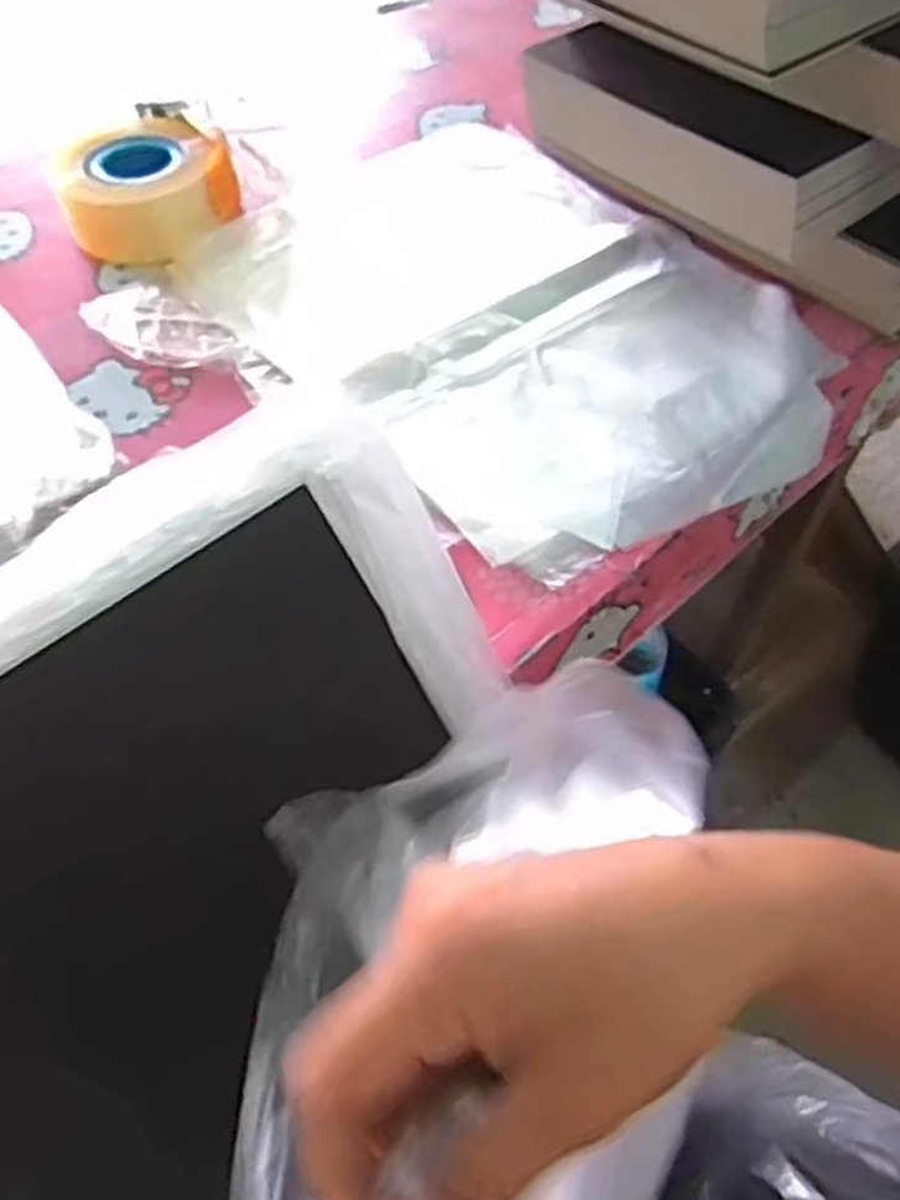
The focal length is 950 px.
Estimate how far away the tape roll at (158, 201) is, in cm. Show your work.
Edges: (52, 190), (241, 190)
True size ≈ 14.9 cm
Apparent size = 241 - 52 = 189 px
Distance from the camera = focal length · true size / apparent size = 950 · 14.9 / 189 = 74.9 cm
